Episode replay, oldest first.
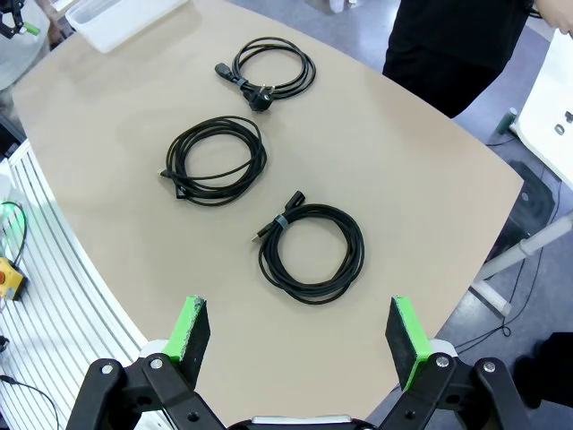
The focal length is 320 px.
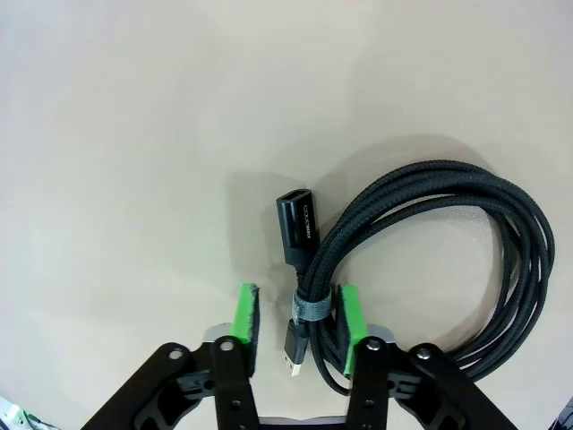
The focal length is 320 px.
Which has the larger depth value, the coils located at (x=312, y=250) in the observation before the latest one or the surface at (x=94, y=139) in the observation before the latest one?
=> the surface at (x=94, y=139) in the observation before the latest one
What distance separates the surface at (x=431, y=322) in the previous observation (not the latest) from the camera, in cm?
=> approximately 39.3 cm
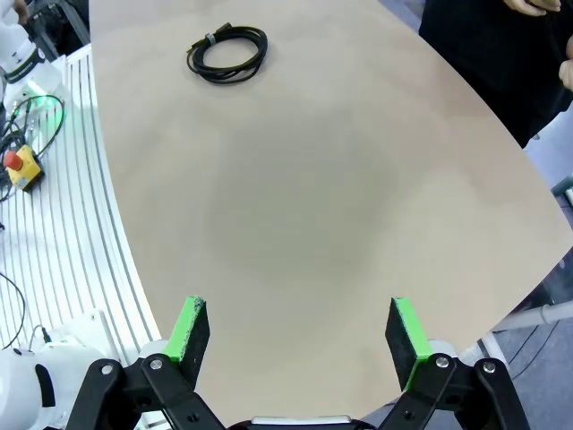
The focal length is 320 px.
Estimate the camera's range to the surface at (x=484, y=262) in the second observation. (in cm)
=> approximately 14.6 cm
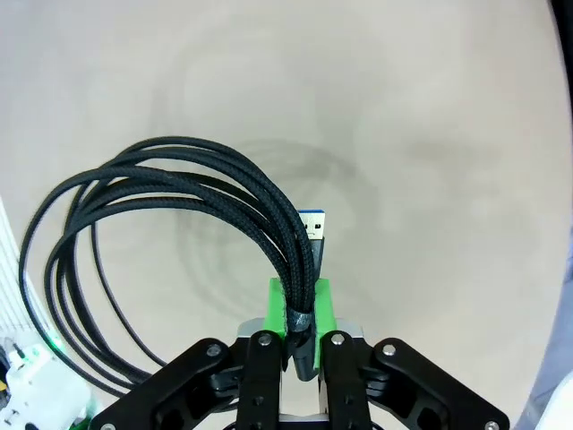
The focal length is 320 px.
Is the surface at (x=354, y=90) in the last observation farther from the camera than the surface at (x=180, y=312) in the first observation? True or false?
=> false
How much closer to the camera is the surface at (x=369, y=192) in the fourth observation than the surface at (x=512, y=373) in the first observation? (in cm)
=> 80.7 cm
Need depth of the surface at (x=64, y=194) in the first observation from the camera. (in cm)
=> approximately 50.6 cm
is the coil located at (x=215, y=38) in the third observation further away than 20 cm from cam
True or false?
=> true
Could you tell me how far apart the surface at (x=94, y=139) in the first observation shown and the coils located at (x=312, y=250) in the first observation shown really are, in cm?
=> approximately 47.4 cm
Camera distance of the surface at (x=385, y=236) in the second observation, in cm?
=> approximately 14.6 cm
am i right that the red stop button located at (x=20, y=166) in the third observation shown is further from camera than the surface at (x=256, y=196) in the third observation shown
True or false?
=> true
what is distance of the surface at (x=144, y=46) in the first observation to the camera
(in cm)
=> approximately 64.5 cm
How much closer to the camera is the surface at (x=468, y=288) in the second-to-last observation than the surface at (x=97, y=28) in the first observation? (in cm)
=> 20.7 cm
